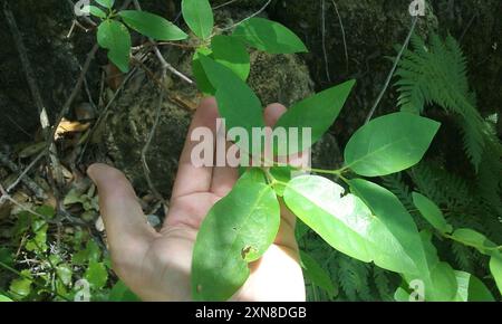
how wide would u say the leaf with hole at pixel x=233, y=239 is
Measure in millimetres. 39 mm
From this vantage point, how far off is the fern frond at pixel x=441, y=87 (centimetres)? 85.9 cm
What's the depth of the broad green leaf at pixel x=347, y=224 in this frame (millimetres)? 479 mm
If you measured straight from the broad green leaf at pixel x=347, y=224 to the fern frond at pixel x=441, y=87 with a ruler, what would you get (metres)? 0.421 m
